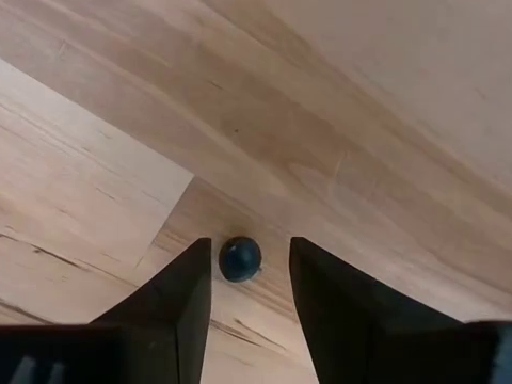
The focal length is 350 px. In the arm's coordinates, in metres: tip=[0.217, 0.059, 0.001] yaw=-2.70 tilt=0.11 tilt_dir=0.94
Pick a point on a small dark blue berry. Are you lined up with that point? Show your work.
Small dark blue berry: at (240, 258)
Going straight down, the gripper lands at: (255, 227)
Gap right in the picture ~ -0.005 m
Gap up in the picture ~ -0.008 m
Picture right, in the arm's axes = (cos(yaw), sin(yaw)) = (cos(-2.70), sin(-2.70)) = (-0.904, -0.427)
Picture up, in the arm's axes = (-sin(yaw), cos(yaw)) = (0.427, -0.904)
Move = gap right * picture right + gap up * picture up = -0.005 * (-0.904, -0.427) + (-0.008) * (0.427, -0.904) = (0.001, 0.009) m
Target = tip + move = (0.217, 0.059) + (0.001, 0.009) = (0.218, 0.068) m
Distance to move = sqrt(0.001**2 + 0.009**2) = 0.009 m
Lined up (within 0.02 m)? 0.009 < 0.02, so yes
